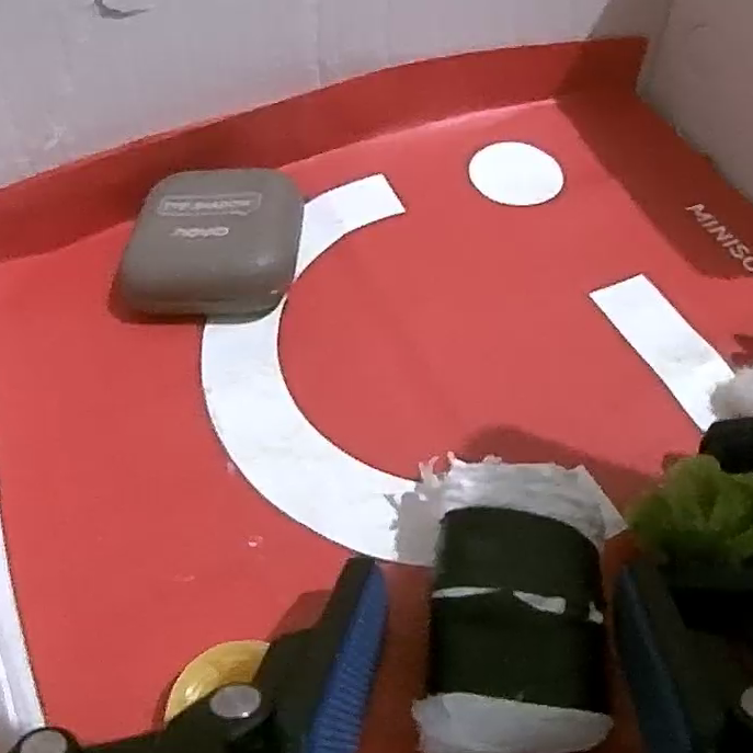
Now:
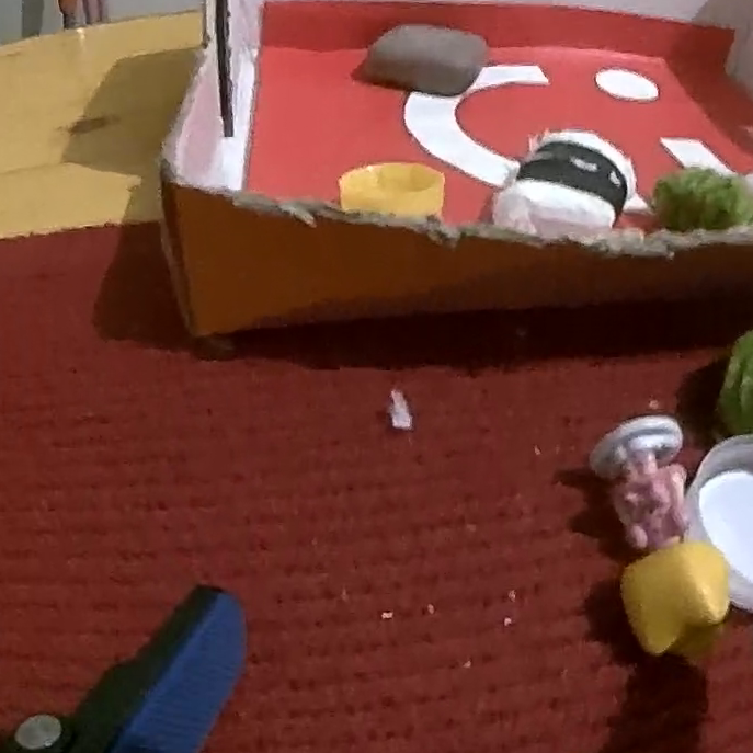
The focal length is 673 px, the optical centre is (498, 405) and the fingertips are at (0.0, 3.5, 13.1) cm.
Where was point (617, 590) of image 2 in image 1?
out of view
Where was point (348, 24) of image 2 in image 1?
[84, 200]
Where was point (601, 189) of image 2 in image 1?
[578, 662]
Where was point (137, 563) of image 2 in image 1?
out of view
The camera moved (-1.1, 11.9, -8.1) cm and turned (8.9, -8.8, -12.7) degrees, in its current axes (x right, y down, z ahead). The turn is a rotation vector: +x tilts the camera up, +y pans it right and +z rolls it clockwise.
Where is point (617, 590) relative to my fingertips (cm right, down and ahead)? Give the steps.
Same point in image 1: out of view, so can't triangulate
Depth by eye ≈ 12.8 cm
Right of the camera ≈ 2.3 cm
Down from the camera ≈ 3.7 cm
Offset = (right, down, depth) - fingertips = (2.3, 3.7, 12.8) - (0.0, 3.5, 13.1) = (2.3, 0.2, -0.3) cm
Is that point where the fingertips would close? maybe
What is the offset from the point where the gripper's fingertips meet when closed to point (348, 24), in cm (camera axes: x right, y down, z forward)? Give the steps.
Same point in image 1: (84, 200)
Lens distortion: too large to triangulate
Depth by eye ≈ 26.6 cm
Right of the camera ≈ -6.9 cm
Down from the camera ≈ -17.4 cm
Offset = (right, down, depth) - fingertips = (-6.9, -17.4, 26.6) - (0.0, 3.5, 13.1) = (-6.9, -20.9, 13.5) cm
Is that point where the fingertips would close? no
